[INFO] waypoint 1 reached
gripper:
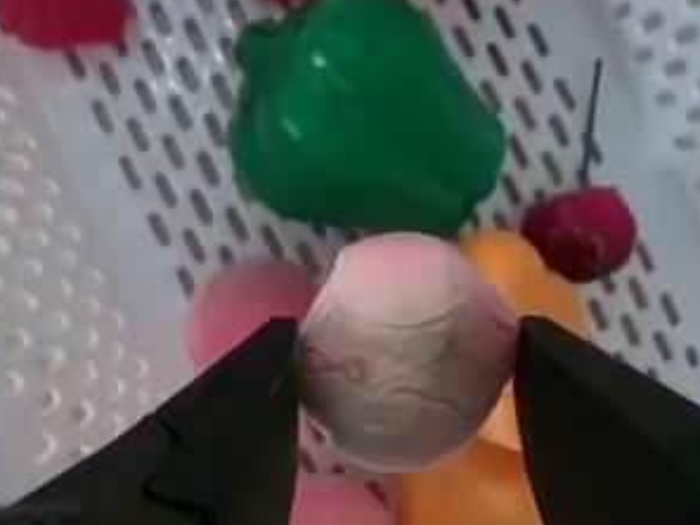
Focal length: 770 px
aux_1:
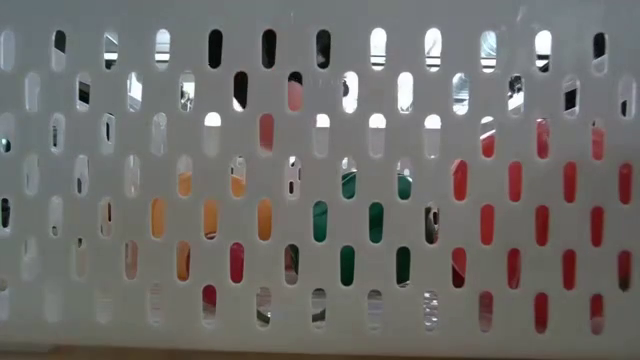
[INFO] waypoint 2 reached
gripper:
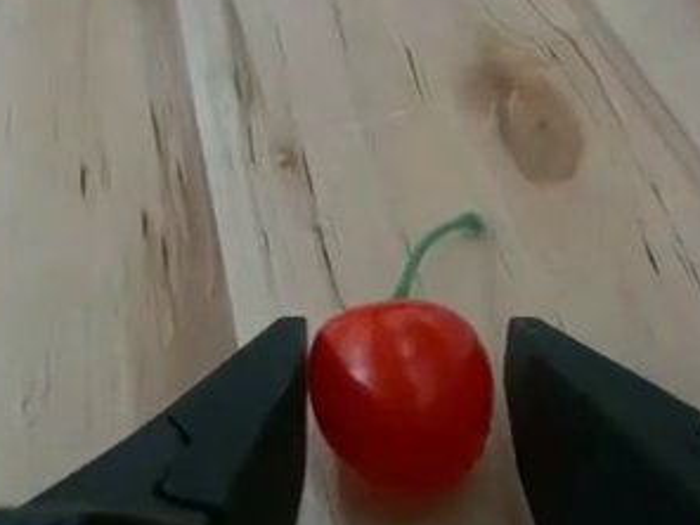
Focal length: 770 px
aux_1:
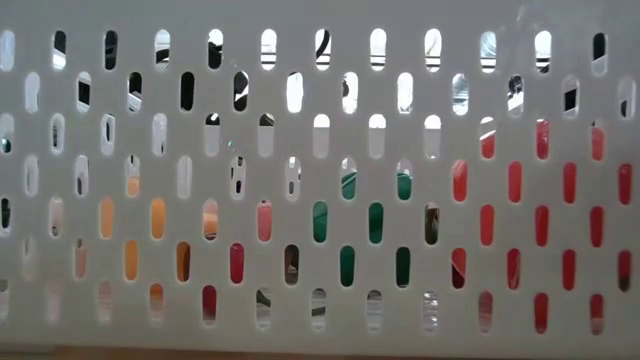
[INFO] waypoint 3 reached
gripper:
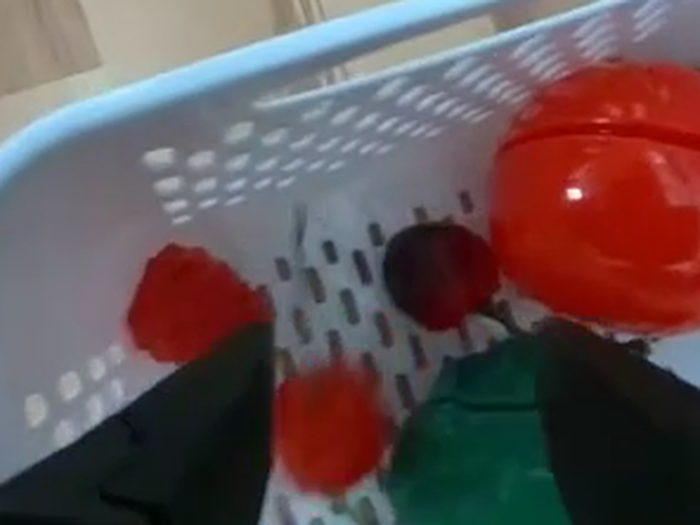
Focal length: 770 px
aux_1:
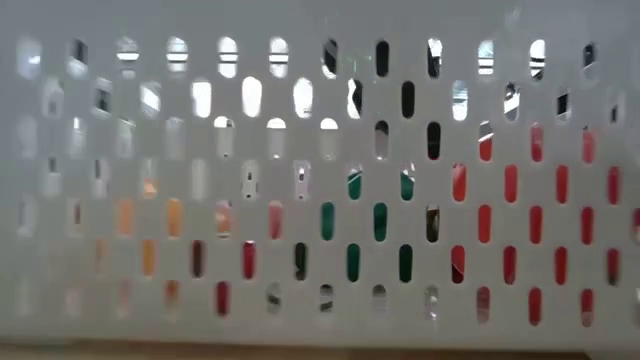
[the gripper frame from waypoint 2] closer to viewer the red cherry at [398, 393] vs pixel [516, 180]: the red cherry at [398, 393]
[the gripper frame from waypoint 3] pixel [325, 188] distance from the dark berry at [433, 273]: 2.9 cm
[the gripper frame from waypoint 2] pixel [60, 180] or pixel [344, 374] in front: pixel [344, 374]
